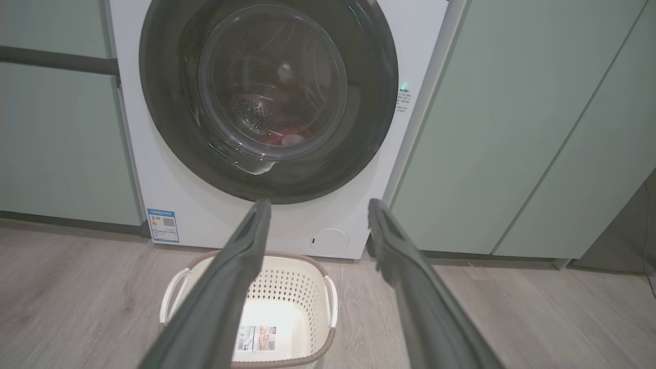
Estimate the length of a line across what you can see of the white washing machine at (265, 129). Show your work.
Physical size ≈ 61.4 cm
Edges: (128, 129), (405, 129)
Apparent size = 405 − 128 = 277 px
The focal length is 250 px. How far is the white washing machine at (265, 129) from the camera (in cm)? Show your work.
Distance = focal length × physical size ÷ apparent size = 250 × 61.4 ÷ 277 = 55.4 cm
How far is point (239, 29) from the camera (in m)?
0.474
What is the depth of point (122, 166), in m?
0.584
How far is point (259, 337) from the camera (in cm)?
54.8
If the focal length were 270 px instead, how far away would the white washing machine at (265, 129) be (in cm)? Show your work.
Distance = focal length × physical size ÷ apparent size = 270 × 61.4 ÷ 277 = 59.8 cm
